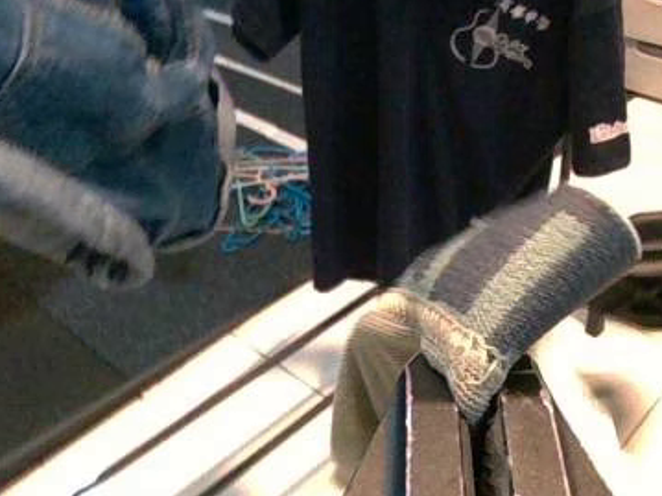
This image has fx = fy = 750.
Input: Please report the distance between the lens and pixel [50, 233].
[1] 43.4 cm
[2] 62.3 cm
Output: 1
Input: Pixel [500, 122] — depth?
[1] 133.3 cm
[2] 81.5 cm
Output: 2
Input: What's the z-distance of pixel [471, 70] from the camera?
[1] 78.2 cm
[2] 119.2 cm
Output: 1
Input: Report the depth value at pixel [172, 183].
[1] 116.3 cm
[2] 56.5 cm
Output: 2
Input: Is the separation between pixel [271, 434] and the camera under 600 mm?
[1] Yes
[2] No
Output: 2
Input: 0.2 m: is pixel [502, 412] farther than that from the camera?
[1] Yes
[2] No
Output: 2
